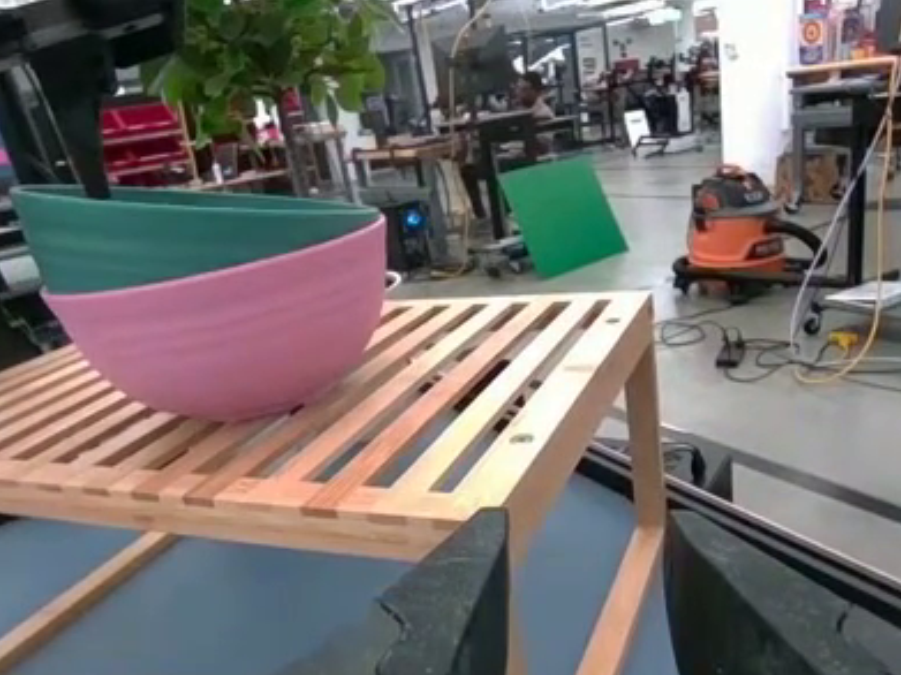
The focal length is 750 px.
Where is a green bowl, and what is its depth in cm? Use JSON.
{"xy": [137, 238], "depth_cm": 29.4}
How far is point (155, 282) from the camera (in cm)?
29.7
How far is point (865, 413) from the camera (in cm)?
226.6
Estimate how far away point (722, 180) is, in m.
3.042
